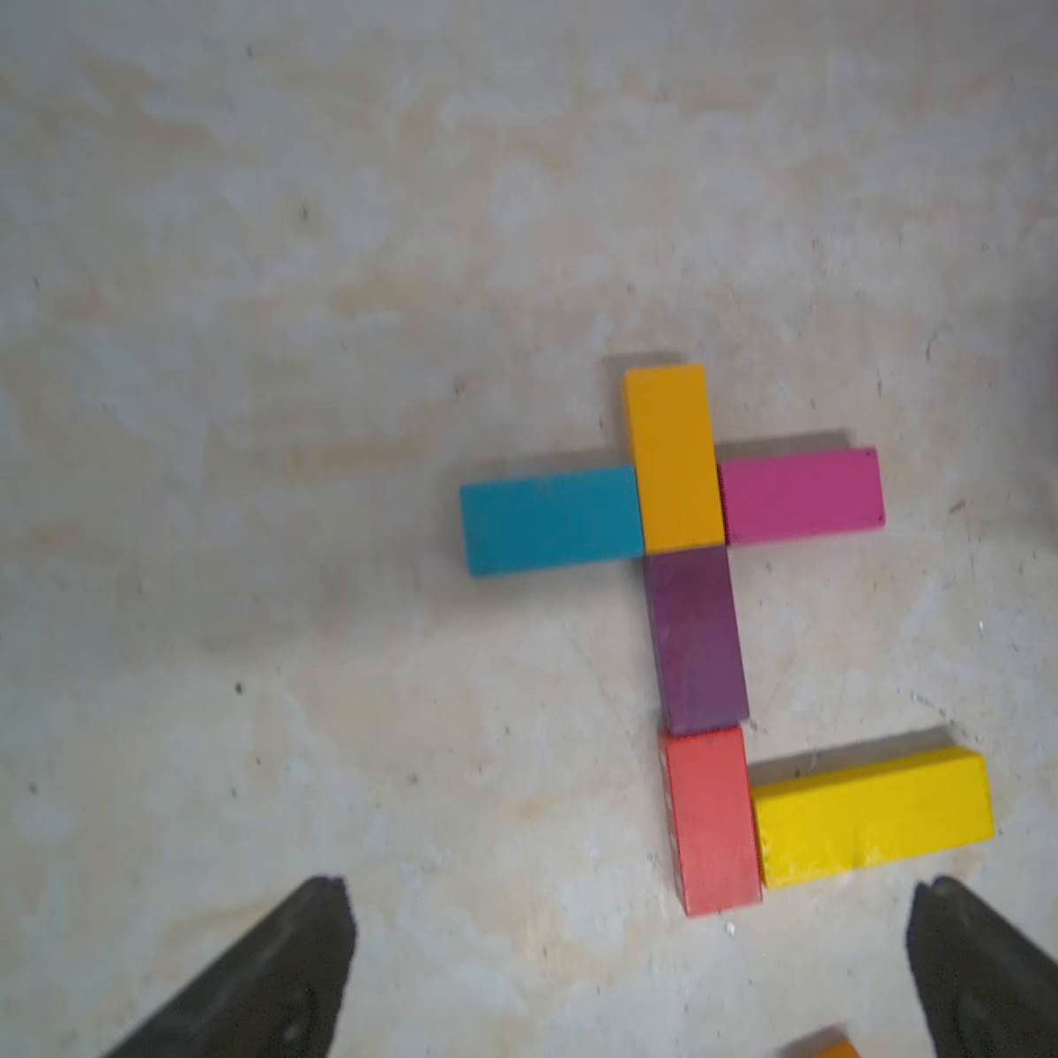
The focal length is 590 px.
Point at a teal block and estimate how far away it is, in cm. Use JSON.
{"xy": [567, 519], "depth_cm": 20.0}
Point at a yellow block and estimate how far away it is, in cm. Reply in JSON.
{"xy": [878, 813], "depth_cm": 21.0}
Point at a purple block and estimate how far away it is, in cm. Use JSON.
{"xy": [690, 592], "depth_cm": 20.6}
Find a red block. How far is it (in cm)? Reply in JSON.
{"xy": [713, 828], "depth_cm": 20.2}
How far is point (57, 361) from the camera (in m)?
0.194
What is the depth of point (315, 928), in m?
0.083
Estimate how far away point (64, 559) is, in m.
0.191
